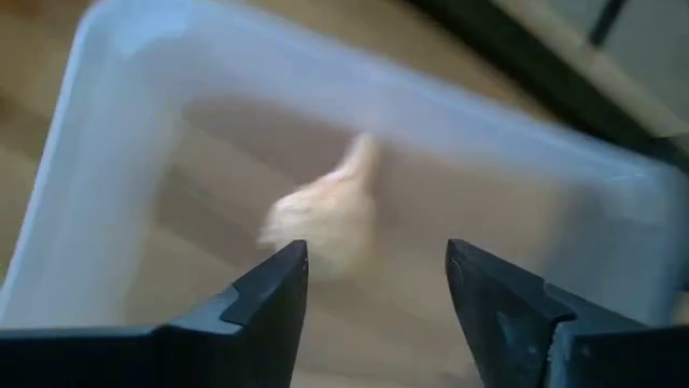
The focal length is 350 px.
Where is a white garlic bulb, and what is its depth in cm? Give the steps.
Pixel: (324, 215)
Edge pixels: (311, 183), (371, 259)
Size in the image = √((371 − 311)² + (259 − 183)²) = 97 px
Physical size ≈ 4.5 cm
Depth = focal length × physical size ÷ size in the image = 350 × 4.5 ÷ 97 = 16.2 cm
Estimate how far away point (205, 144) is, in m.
0.149
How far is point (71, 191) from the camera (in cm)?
13.9
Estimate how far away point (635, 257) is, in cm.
20.3
